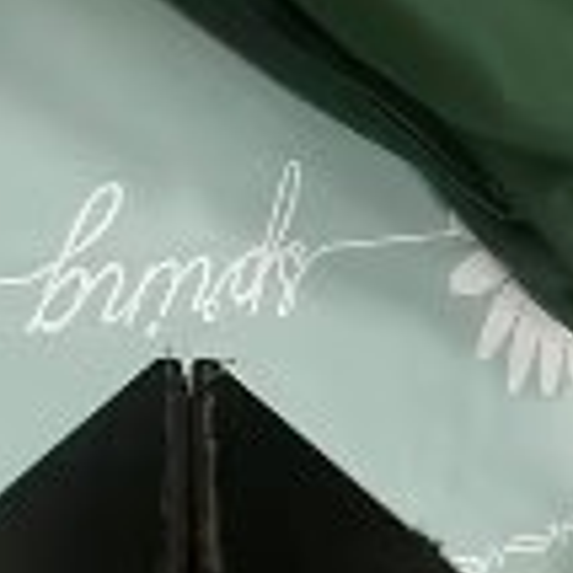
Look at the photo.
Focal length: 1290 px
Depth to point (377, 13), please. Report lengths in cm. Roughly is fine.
36 cm.

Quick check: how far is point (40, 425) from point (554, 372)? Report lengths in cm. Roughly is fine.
22 cm.

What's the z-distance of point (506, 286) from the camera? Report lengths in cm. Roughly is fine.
45 cm.

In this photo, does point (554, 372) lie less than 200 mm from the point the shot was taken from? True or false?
False.

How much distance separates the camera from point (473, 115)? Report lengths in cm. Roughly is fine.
39 cm.

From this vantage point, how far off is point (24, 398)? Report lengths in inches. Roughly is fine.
12 in.

